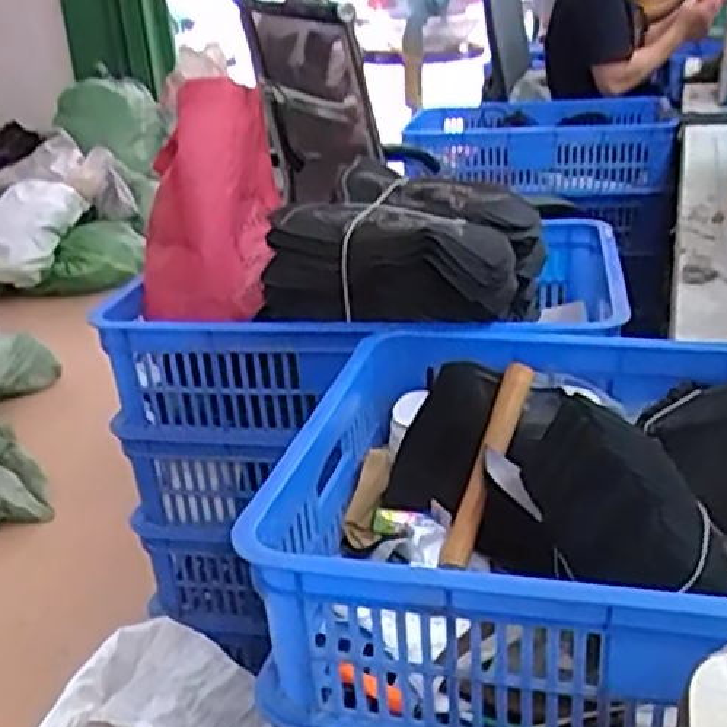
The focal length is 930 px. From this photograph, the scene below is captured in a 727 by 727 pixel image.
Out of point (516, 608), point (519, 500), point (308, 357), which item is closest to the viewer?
point (516, 608)

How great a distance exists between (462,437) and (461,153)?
56.59 inches

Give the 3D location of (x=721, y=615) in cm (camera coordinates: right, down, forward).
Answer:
(20.6, 14.5, 53.3)

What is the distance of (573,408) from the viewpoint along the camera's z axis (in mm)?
679

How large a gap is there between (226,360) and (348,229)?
0.663ft

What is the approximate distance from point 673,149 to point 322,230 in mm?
1321

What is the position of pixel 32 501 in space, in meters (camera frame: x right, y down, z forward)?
(-0.707, 0.296, 1.971)

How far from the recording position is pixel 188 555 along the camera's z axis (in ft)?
3.735

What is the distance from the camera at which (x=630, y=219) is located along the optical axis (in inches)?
83.26

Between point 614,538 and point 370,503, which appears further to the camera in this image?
point 370,503

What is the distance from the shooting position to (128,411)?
1.067 metres

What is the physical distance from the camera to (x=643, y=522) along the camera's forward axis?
63.4 cm

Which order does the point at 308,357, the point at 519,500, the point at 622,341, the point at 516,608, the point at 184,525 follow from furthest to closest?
the point at 184,525
the point at 308,357
the point at 622,341
the point at 519,500
the point at 516,608

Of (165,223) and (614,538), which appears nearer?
(614,538)

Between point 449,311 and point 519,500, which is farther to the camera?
point 449,311

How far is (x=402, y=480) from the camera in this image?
0.949 m

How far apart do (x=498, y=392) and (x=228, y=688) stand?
0.422 meters

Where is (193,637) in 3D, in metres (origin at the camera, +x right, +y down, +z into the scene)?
(-0.188, 0.302, 1.015)

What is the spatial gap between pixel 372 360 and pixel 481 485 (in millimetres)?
194

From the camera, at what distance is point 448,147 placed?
87.56 inches

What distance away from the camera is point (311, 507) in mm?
797

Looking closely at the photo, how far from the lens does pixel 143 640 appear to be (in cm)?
99.5

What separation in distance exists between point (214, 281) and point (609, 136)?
4.273 ft
